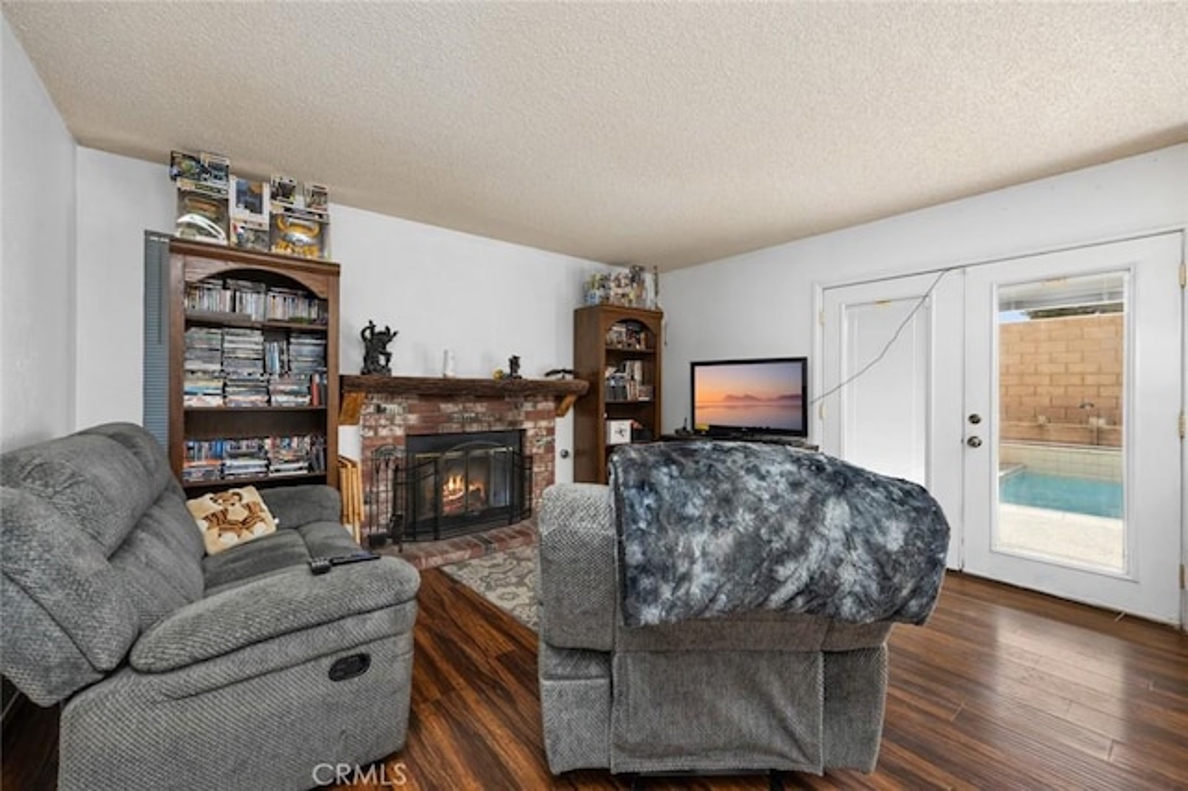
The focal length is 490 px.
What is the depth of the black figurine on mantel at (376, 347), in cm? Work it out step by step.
Endpoints: (373, 320), (373, 375)
True span: about 35.7 cm
Span in pixels = 375 - 320 = 55 px
Depth = focal length * true span / span in pixels = 490 * 35.7 / 55 = 318.1 cm
